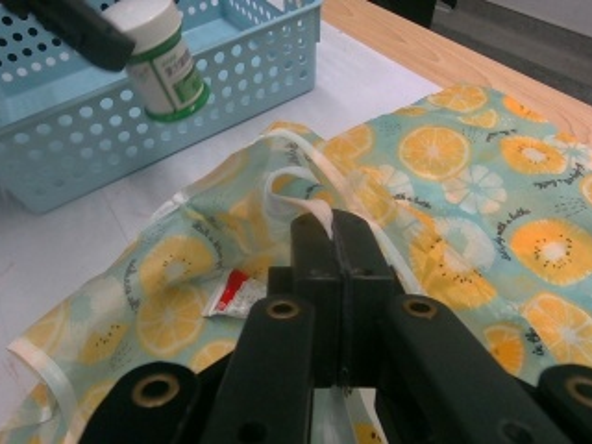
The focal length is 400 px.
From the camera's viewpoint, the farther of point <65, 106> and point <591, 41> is point <591, 41>.
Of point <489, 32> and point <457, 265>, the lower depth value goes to point <457, 265>.
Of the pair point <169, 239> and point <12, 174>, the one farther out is point <12, 174>.
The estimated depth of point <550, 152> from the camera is 293 mm.
